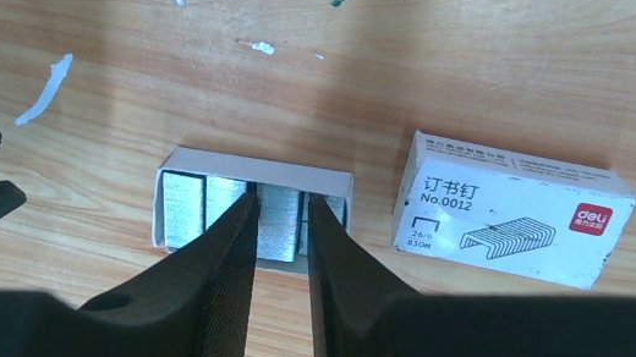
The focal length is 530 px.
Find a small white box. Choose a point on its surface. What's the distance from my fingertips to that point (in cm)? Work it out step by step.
Where the fingertips would meet: at (281, 204), depth ≈ 14.9 cm
Small white box: at (510, 212), depth ≈ 13.4 cm
Ahead = object depth - fingertip depth = 13.4 - 14.9 = -1.5 cm
Right of the fingertips ≈ 5.9 cm
Down from the fingertips ≈ 0.0 cm
Straight-line distance = sqrt(ahead^2 + right^2 + down^2) = sqrt((-1.5)^2 + 5.9^2 + 0.0^2) = 6.1 cm
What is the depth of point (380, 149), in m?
0.151
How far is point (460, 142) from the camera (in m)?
0.142
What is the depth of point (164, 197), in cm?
15.4
